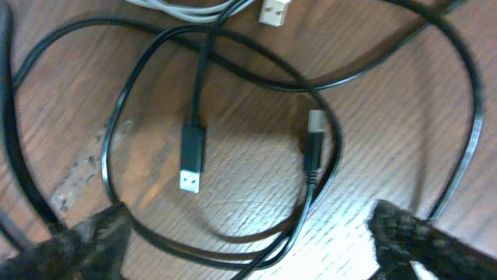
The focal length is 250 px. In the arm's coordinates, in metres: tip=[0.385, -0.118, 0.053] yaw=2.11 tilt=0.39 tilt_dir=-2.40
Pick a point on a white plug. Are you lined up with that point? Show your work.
White plug: at (272, 19)
Spot straight below the gripper: (254, 190)
Offset right in the picture ≈ 0.009 m
Offset up in the picture ≈ 0.098 m
Picture right, in the arm's axes = (cos(yaw), sin(yaw)) = (cos(2.11), sin(2.11)) = (-0.513, 0.858)
Picture up, in the arm's axes = (-sin(yaw), cos(yaw)) = (-0.858, -0.513)
Move = offset right × picture right + offset up × picture up = 0.009 × (-0.513, 0.858) + 0.098 × (-0.858, -0.513) = (-0.089, -0.043) m
Goal = tip + move = (0.385, -0.118) + (-0.089, -0.043) = (0.296, -0.161) m
Distance to move = √((-0.089)² + (-0.043)²) = 0.099 m
Lined up (within 0.02 m)? 0.099 ≥ 0.02, so no
